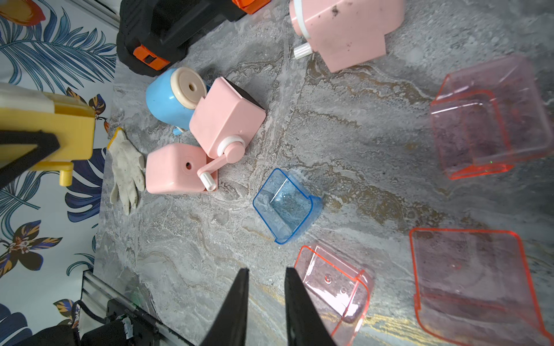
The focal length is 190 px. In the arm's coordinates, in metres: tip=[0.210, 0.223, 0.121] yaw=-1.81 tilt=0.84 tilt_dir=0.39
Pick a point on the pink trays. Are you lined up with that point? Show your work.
Pink trays: pixel (335, 287)
Where the gripper would land if it went straight down: (334, 245)
Gap right in the picture: about -0.001 m
Gap up in the picture: about -0.035 m
Picture right, in the arm's axes = (cos(yaw), sin(yaw)) = (cos(-1.81), sin(-1.81)) = (-0.237, -0.972)
Picture up, in the arm's axes = (-sin(yaw), cos(yaw)) = (0.972, -0.237)
Move = gap right * picture right + gap up * picture up = -0.001 * (-0.237, -0.972) + (-0.035) * (0.972, -0.237) = (-0.034, 0.009) m
Goal = tip + move = (0.210, 0.223) + (-0.034, 0.009) = (0.176, 0.232) m
Length of the move = sqrt((-0.034)^2 + 0.009^2) = 0.035 m
Lined up (within 0.02 m)? 0.035 >= 0.02, so no
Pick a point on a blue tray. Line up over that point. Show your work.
Blue tray: pixel (286, 206)
Where the gripper would land if it went straight down: (334, 245)
Gap right in the picture: about -0.052 m
Gap up in the picture: about 0.035 m
Picture right, in the arm's axes = (cos(yaw), sin(yaw)) = (cos(-1.81), sin(-1.81)) = (-0.237, -0.972)
Picture up, in the arm's axes = (-sin(yaw), cos(yaw)) = (0.972, -0.237)
Move = gap right * picture right + gap up * picture up = -0.052 * (-0.237, -0.972) + 0.035 * (0.972, -0.237) = (0.046, 0.042) m
Goal = tip + move = (0.210, 0.223) + (0.046, 0.042) = (0.256, 0.265) m
Length of the move = sqrt(0.046^2 + 0.042^2) = 0.062 m
Lined up already (within 0.02 m)? 0.062 >= 0.02, so no
